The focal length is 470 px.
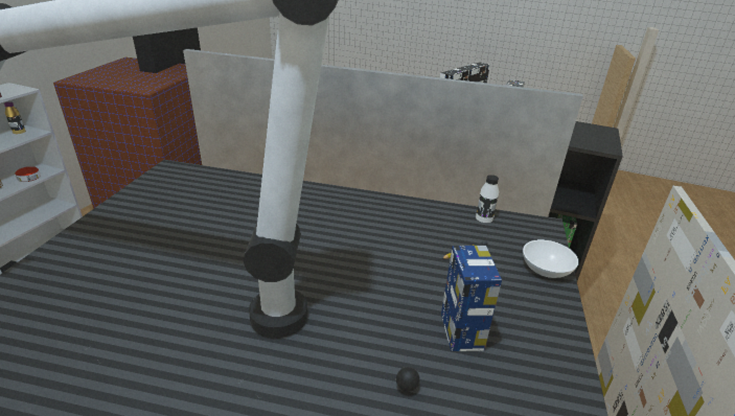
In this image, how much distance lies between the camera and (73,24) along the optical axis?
703mm

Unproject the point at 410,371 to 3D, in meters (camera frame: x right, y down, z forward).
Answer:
(0.071, 0.270, 0.762)

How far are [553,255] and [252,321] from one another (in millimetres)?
701

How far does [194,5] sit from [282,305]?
0.503 metres

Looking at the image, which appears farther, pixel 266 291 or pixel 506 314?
pixel 506 314

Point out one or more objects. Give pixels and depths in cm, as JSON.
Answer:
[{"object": "ball", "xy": [408, 379], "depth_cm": 75.3}, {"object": "bottle", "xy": [487, 200], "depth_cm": 120.1}, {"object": "box", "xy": [469, 297], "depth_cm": 78.4}, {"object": "bowl", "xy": [549, 258], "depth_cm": 109.8}]

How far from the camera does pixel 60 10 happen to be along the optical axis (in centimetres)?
70.3

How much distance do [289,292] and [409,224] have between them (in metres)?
0.455

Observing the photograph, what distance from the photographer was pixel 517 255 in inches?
43.90

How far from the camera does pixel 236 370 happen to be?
80.2cm

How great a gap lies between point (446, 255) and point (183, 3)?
2.399ft

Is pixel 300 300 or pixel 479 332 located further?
pixel 300 300

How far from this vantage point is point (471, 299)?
2.582 feet

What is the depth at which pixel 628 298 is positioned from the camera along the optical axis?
1320mm

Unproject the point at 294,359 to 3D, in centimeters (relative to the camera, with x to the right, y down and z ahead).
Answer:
(-12.9, 26.8, 82.7)

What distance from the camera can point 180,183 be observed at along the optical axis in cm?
134.9

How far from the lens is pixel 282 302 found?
2.797 ft
